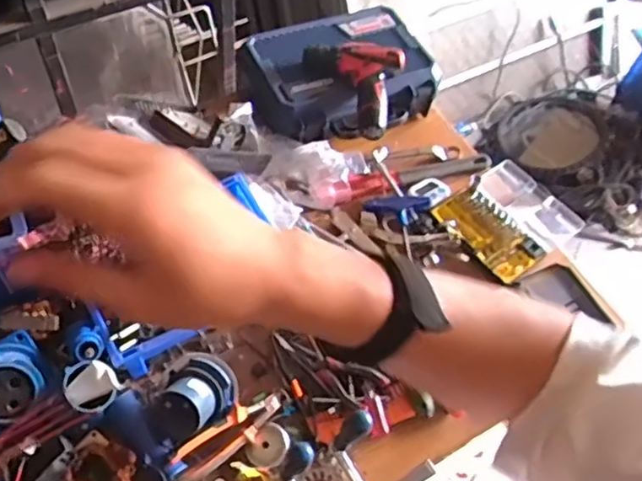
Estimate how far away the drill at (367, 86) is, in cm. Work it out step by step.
Opposite edges: (302, 64), (405, 64)
Actual span ~ 19.0 cm
Span in pixels = 405 - 302 = 103 px
Focal length ~ 620 px
Distance from the camera = focal length * actual span / span in pixels = 620 * 19.0 / 103 = 114.4 cm
